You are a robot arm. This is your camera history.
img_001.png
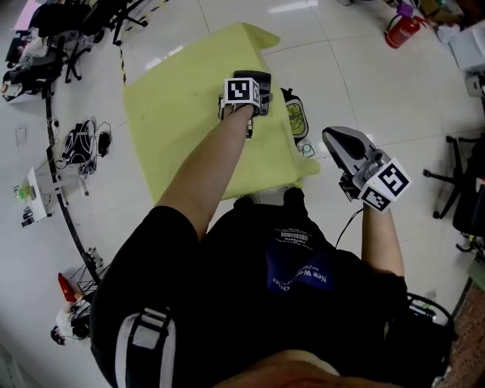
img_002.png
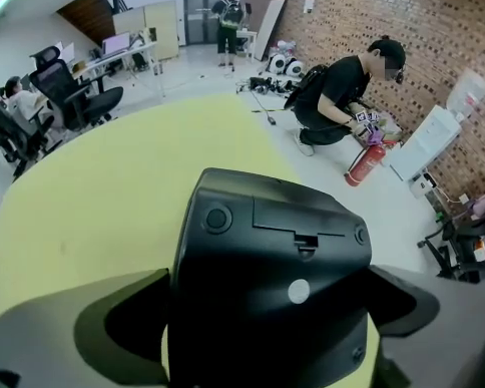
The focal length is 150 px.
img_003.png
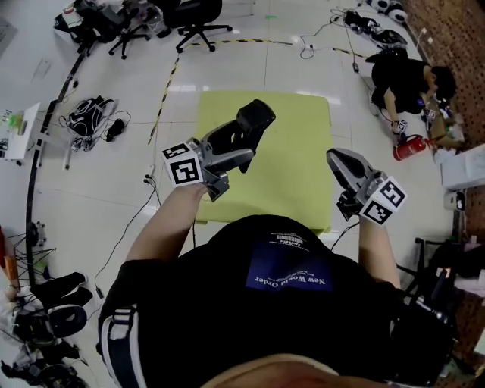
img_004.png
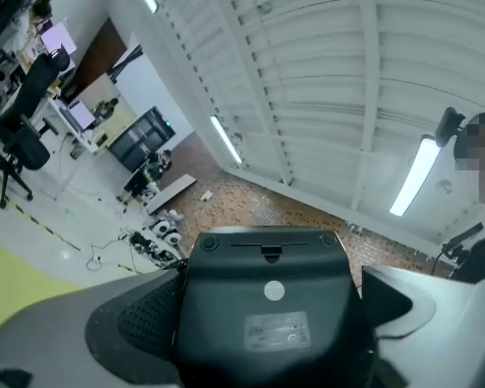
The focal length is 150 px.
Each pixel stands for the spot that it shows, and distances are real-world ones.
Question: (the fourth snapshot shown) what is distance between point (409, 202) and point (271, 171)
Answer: 294.5 cm

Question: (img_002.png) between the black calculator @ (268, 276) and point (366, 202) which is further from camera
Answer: point (366, 202)

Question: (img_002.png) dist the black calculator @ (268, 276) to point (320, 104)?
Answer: 110.9 cm

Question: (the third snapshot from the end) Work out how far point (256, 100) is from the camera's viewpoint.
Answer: 177.3 cm

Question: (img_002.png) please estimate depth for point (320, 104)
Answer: 83.9 cm

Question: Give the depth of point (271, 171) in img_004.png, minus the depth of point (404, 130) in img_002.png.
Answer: 260.6 cm

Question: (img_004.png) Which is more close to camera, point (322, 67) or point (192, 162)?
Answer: point (322, 67)

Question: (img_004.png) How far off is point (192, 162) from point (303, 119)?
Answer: 504.1 cm

